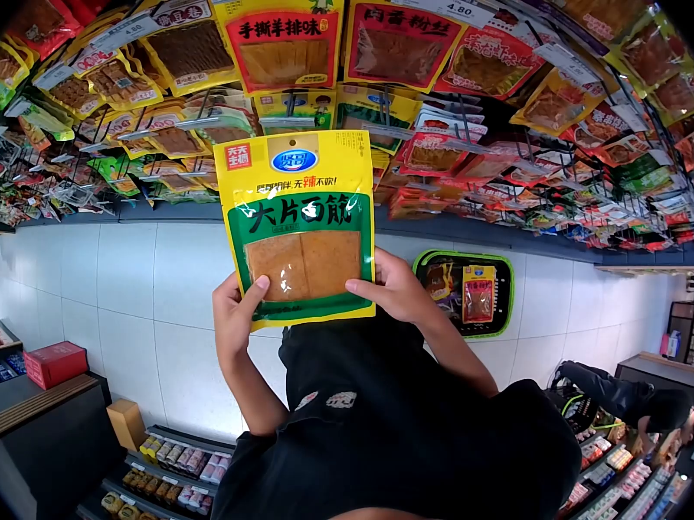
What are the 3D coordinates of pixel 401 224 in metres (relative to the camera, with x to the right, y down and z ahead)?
(0.284, -0.185, 1.386)

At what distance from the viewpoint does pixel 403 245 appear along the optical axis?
155.1 centimetres

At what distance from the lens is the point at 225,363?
31.9 cm

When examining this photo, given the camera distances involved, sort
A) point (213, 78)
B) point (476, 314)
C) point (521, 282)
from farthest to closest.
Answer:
1. point (521, 282)
2. point (476, 314)
3. point (213, 78)

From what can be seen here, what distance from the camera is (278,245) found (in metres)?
0.330

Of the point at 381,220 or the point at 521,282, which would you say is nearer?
the point at 381,220

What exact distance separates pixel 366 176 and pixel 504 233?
4.516ft

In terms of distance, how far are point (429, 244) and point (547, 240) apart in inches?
33.74

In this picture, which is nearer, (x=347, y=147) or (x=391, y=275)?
(x=347, y=147)

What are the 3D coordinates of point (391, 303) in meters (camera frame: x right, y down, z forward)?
(0.056, 0.054, 0.330)

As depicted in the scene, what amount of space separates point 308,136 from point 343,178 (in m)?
0.067

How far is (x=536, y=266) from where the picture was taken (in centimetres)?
154.9

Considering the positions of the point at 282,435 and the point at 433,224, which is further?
the point at 433,224

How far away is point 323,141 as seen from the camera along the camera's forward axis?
0.297m

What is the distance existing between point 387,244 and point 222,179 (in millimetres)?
1348

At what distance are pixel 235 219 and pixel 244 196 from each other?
0.030 metres

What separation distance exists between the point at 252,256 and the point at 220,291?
6.4cm

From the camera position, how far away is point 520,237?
54.94 inches

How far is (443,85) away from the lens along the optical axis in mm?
436

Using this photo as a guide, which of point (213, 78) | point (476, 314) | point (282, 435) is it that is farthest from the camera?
point (476, 314)

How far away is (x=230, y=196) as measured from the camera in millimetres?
292

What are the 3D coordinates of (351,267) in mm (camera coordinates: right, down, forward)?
(6, 10, 356)

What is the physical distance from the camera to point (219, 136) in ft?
1.853
